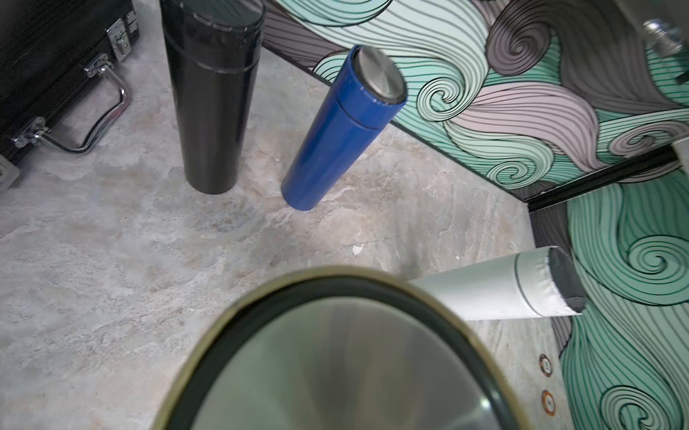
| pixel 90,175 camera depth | 278 millimeters |
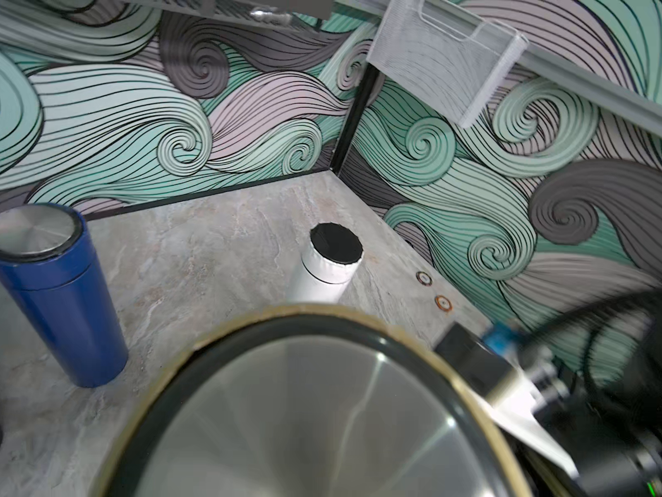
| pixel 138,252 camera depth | 459 millimeters |
